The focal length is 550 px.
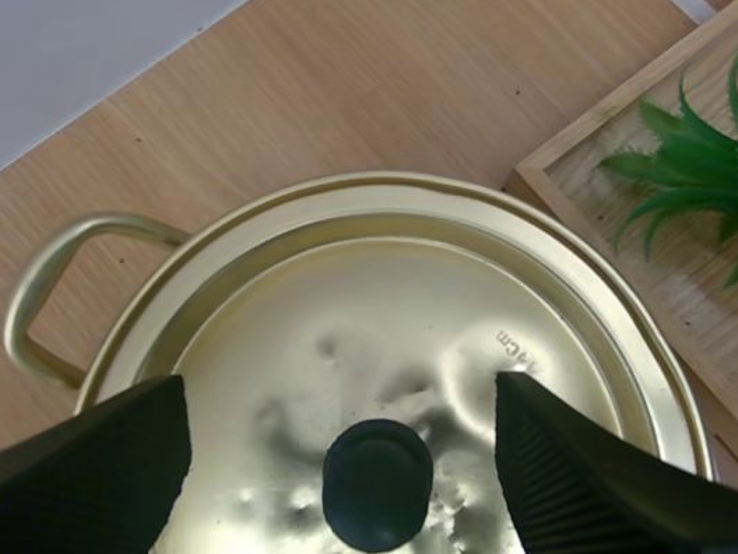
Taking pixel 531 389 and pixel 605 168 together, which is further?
pixel 605 168

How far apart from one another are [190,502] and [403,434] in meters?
0.063

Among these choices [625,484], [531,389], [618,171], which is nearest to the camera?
[625,484]

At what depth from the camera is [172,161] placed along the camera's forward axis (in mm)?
246

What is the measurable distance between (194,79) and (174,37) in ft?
0.077

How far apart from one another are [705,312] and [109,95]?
0.906 feet

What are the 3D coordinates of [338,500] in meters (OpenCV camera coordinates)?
(-0.006, 0.048, 0.119)

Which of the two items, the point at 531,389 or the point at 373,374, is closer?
the point at 531,389

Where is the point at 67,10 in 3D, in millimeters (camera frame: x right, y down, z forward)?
(-145, -129, 264)

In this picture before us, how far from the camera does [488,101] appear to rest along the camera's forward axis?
0.790 feet

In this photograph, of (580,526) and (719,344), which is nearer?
(580,526)

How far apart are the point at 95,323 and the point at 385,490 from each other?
0.553ft

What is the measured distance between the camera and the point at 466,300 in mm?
157

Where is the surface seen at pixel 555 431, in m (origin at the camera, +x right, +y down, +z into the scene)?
(0.029, 0.024, 0.083)

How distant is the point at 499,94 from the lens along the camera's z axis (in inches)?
9.49

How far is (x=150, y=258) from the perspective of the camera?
238mm

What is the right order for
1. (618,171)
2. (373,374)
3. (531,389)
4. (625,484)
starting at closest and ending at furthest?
1. (625,484)
2. (531,389)
3. (373,374)
4. (618,171)

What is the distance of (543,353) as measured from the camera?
152 mm

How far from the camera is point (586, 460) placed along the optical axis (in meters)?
0.073

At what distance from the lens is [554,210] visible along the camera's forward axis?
20.5cm

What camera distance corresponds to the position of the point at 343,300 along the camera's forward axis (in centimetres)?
15.9

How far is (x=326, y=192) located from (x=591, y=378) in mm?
93

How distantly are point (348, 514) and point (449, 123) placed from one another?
6.92 inches
